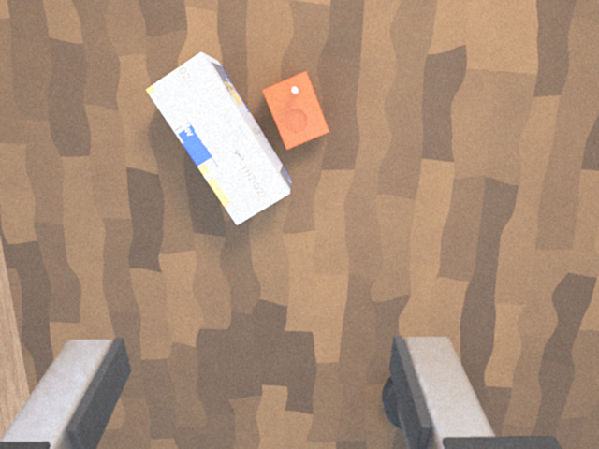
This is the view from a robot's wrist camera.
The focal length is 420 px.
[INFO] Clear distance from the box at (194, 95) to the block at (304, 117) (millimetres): 17
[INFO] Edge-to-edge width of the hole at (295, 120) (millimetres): 23
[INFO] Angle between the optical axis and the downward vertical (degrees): 16
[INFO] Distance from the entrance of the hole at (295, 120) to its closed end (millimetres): 4
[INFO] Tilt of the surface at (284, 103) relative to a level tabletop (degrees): 0
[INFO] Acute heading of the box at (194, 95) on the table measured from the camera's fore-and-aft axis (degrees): 34
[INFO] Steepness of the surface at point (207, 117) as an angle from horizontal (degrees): 0
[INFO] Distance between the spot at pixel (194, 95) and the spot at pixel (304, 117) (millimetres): 106
